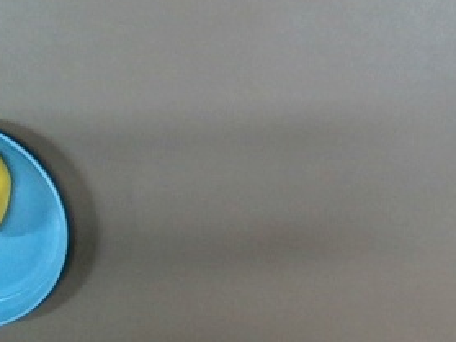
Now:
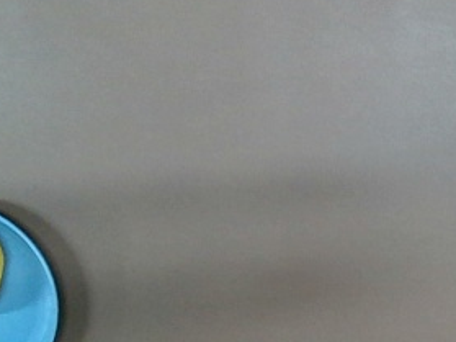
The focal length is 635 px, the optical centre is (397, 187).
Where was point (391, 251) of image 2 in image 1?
[408, 184]
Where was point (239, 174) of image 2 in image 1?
[253, 100]
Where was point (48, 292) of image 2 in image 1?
[57, 217]
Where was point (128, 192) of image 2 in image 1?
[138, 115]
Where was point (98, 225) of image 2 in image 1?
[107, 149]
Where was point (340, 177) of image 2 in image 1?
[358, 106]
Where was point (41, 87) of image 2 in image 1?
[46, 2]
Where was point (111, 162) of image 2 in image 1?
[121, 84]
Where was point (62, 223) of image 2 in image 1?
[70, 146]
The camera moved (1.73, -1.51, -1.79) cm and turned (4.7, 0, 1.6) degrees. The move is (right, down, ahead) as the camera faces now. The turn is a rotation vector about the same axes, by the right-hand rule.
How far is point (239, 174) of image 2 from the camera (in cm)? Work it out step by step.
Match in image 1: (253, 100)
Lens distortion: small
Without the rotation = (253, 100) rotated by (-4.7, 0, -1.6) degrees = (252, 157)
Parallax in y = 157 - 174 = -17 px
Pixels from centre = 157 - 187 = -30 px
Depth = (focal length * move down - pixels from centre * move ahead) / parallax = (635 * (-1.51) - (-30) * (-1.79)) / (-17) = (-958.85 - 53.7) / (-17) = -1012.55 / (-17) = 59.6 cm
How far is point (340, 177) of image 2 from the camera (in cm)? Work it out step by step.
Match in image 1: (358, 106)
Lens distortion: small
Without the rotation = (358, 106) rotated by (-4.7, 0, -1.6) degrees = (357, 160)
Parallax in x = 357 - 340 = 17 px
Pixels from centre = 357 - 397 = -40 px
Depth = (focal length * move right - pixels from centre * move ahead) / parallax = (635 * 1.73 - (-40) * (-1.79)) / 17 = (1098.55 - 71.6) / 17 = 1026.95 / 17 = 60.4 cm
